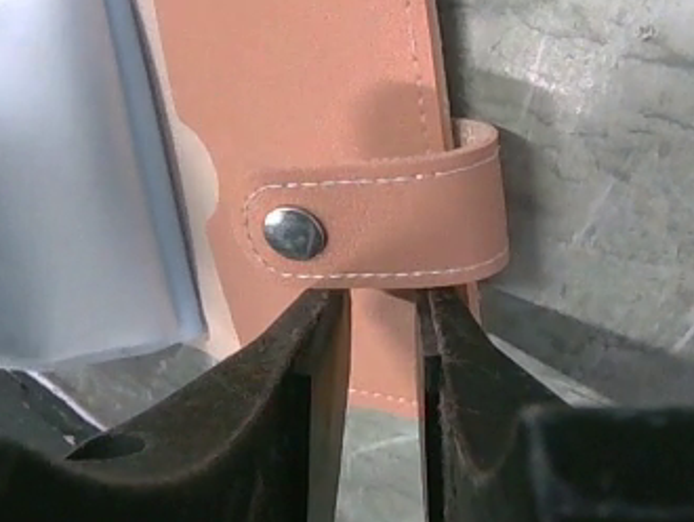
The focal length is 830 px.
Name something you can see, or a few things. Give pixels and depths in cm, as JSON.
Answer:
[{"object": "snap strap", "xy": [369, 219], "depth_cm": 12.3}, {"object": "sleeves", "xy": [22, 135], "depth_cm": 17.7}]

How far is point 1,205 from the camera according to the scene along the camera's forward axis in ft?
0.61

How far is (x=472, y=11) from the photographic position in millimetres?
125

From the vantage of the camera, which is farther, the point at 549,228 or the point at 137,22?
the point at 137,22

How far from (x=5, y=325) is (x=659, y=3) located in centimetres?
15.9

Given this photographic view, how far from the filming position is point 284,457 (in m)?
0.08

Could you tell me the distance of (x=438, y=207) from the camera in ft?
0.40

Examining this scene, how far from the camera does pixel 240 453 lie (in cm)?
7.3

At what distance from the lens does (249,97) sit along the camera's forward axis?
0.15 meters

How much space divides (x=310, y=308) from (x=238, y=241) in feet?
0.17

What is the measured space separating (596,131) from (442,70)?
1.03 inches

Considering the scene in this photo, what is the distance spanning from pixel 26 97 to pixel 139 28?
2.9 cm

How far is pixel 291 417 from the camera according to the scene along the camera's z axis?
89 millimetres

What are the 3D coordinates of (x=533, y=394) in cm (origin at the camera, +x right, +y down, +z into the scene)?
(2.0, 1.5, 9.1)

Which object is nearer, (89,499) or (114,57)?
(89,499)

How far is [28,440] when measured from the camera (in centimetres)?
31.0

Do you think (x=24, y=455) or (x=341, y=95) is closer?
(x=24, y=455)

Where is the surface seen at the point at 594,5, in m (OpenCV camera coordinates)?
(0.035, -0.036, 0.112)
